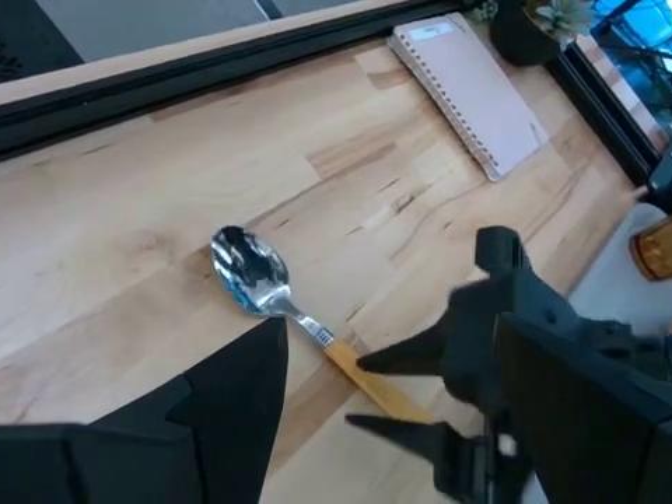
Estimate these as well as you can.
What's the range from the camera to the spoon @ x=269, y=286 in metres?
0.291 metres
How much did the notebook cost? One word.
Unknown
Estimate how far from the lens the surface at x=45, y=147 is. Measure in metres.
0.268 metres
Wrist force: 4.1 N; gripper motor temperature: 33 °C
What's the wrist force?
4.1 N
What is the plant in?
A black pot
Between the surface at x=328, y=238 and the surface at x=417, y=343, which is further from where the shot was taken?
The surface at x=328, y=238
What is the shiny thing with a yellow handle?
A metal spoon
